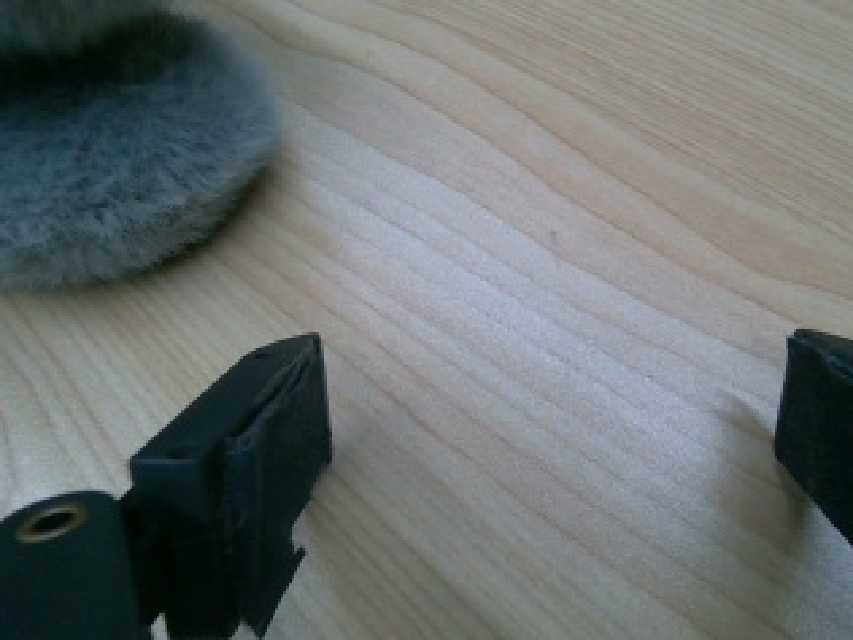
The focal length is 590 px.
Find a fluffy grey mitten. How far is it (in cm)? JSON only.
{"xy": [103, 147], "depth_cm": 10.6}
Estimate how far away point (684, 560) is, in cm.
9.4
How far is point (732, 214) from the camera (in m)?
0.13
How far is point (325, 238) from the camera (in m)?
0.12
